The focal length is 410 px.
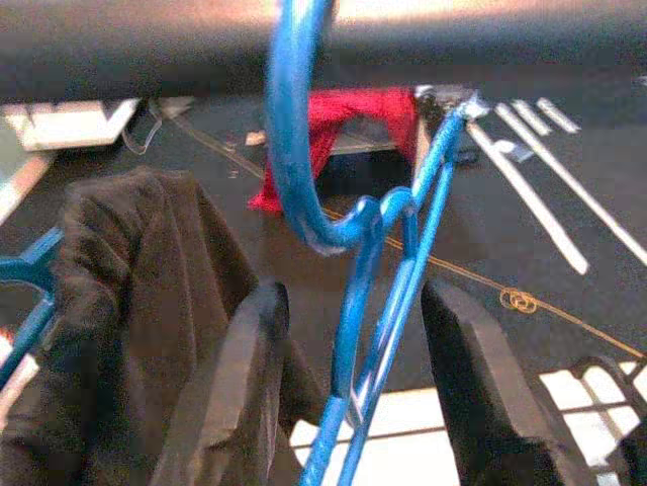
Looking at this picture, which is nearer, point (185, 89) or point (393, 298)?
point (185, 89)

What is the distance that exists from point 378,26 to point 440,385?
0.224 ft

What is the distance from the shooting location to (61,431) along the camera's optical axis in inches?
4.24

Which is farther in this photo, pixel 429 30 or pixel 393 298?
pixel 393 298

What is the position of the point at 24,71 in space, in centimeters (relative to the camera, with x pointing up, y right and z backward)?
(3.4, -6.1, -8.2)

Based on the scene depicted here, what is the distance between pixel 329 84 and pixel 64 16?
5.3 cm

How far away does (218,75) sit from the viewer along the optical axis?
0.220ft

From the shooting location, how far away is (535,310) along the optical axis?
107.5 centimetres

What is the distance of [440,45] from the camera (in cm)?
6.4

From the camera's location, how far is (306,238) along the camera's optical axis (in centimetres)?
8.6

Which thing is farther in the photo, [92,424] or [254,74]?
[92,424]

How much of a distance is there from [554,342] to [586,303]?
17.2 cm

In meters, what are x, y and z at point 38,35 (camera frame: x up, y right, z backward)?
(0.040, -0.055, -0.078)

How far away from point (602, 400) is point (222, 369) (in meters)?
1.084

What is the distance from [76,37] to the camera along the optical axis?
76 millimetres

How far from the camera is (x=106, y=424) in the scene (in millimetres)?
121

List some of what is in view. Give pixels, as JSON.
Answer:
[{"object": "blue hanger", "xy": [304, 152]}]

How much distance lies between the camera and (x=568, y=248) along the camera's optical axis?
1.226m
